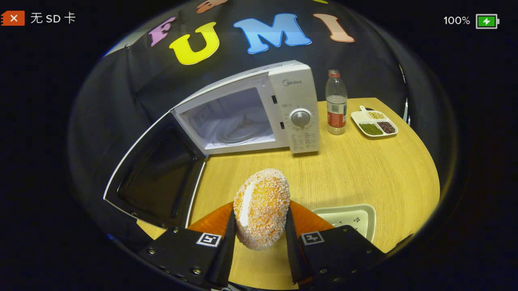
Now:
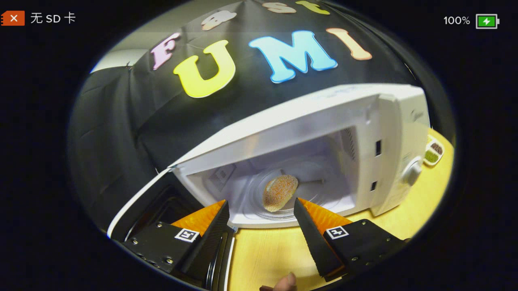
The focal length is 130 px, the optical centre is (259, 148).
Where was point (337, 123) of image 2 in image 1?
[246, 87]
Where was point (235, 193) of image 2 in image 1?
[209, 129]
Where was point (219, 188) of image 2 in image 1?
[199, 125]
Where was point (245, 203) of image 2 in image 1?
[215, 136]
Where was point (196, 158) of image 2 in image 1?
[185, 103]
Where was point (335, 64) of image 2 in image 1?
[309, 42]
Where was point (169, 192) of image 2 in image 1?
[170, 125]
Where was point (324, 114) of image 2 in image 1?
[240, 83]
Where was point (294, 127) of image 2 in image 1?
[228, 89]
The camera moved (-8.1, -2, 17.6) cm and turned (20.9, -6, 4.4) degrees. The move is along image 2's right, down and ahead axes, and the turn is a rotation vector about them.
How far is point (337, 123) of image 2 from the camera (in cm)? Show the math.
In image 1: (246, 87)
Lens distortion: too large to triangulate
Depth by eye ≈ 10.6 cm
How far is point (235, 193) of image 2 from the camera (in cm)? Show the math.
In image 1: (209, 129)
Lens distortion: too large to triangulate
Depth by eye ≈ 33.7 cm
